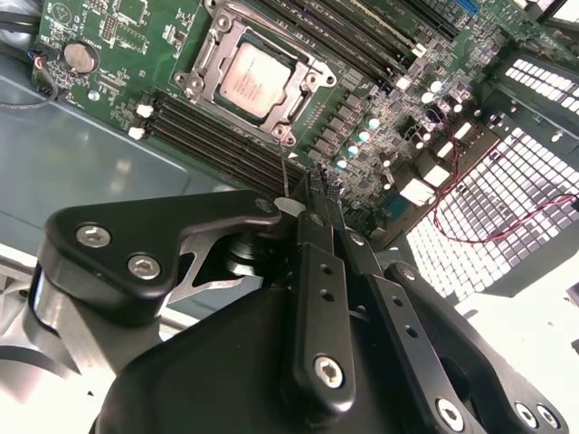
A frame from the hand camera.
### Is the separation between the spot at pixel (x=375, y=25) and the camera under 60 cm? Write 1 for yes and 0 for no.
1

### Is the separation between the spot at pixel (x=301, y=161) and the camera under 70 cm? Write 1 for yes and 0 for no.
1

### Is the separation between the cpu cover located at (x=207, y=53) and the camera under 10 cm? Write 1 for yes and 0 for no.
0

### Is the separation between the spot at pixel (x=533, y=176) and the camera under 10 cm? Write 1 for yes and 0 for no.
0

